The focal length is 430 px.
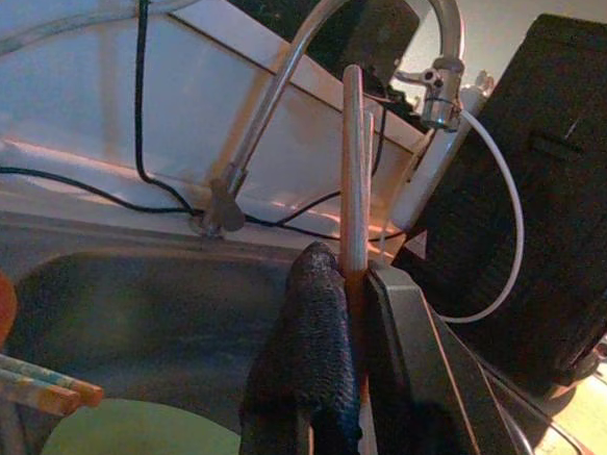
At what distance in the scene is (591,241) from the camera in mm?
503

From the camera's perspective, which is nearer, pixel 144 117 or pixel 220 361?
pixel 144 117

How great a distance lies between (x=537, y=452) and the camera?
0.44m

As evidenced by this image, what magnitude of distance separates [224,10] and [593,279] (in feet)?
1.69

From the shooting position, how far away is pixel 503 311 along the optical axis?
56.5cm

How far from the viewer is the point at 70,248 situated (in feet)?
1.20

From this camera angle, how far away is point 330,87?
21.53 inches

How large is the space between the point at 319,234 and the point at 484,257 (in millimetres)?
264

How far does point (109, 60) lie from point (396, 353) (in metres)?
0.42

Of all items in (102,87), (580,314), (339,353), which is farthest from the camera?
(580,314)

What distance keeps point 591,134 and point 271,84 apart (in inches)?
15.62

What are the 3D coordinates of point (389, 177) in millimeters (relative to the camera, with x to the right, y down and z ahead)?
(147, -84, 718)

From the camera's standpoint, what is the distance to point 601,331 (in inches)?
19.97

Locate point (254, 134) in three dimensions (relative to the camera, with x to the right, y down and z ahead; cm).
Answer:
(-5.5, -10.3, 47.8)

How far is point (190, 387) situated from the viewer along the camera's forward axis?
505mm

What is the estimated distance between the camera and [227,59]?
0.45 meters

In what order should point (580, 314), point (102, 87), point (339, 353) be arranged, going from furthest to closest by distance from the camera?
point (580, 314)
point (102, 87)
point (339, 353)

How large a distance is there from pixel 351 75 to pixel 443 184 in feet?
1.81

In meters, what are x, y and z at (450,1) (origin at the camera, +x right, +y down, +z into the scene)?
(0.127, -0.195, 0.363)

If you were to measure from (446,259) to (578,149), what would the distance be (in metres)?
0.22

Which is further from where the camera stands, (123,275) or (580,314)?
(580,314)

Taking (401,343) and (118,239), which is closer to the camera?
(401,343)

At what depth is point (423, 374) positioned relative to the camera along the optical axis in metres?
0.06
